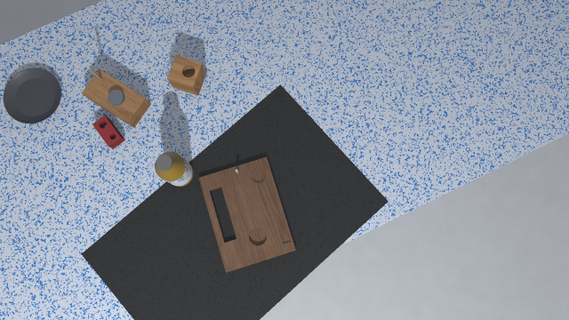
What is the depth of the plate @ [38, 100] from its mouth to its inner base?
1.2cm
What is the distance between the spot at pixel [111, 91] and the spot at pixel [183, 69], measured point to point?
16.2cm
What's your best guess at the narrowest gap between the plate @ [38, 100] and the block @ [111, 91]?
5.9cm
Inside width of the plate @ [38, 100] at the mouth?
12.9cm
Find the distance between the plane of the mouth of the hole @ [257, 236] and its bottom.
1.1cm
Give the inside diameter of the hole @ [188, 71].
2.8cm
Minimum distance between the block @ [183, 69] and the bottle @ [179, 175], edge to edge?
15.3cm
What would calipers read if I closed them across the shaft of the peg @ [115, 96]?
3.4cm
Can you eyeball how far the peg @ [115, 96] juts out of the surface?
1.2cm
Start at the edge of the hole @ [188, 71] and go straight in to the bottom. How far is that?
4.0cm
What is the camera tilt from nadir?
10 deg
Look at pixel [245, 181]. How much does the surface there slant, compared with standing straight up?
90 deg
